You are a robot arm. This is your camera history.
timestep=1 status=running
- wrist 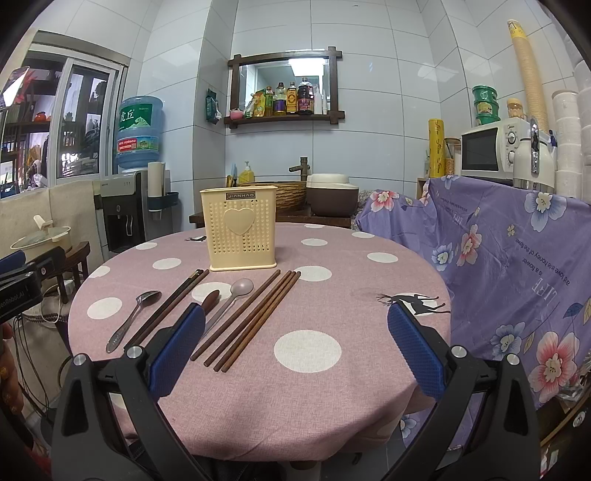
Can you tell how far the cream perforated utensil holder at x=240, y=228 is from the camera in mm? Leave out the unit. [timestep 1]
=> 408
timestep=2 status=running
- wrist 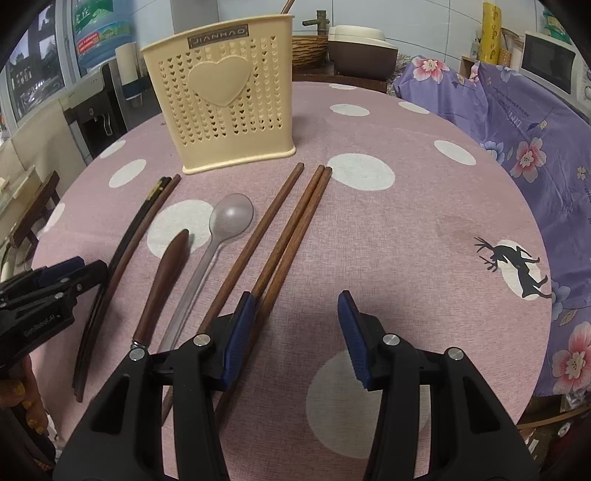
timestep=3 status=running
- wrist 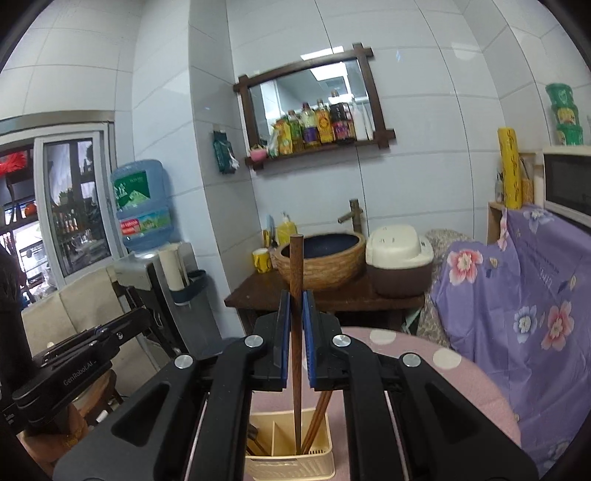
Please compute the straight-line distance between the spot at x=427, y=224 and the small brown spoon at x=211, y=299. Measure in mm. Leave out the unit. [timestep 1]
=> 962
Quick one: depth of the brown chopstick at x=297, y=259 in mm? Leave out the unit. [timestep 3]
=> 121
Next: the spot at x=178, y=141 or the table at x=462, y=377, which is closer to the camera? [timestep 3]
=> table at x=462, y=377
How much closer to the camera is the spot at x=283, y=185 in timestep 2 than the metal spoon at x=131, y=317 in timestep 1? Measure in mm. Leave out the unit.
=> 45
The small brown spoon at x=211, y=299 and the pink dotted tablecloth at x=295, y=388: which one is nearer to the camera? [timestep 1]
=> pink dotted tablecloth
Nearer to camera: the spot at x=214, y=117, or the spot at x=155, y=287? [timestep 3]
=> spot at x=155, y=287
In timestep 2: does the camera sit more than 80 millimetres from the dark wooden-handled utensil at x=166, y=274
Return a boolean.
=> True
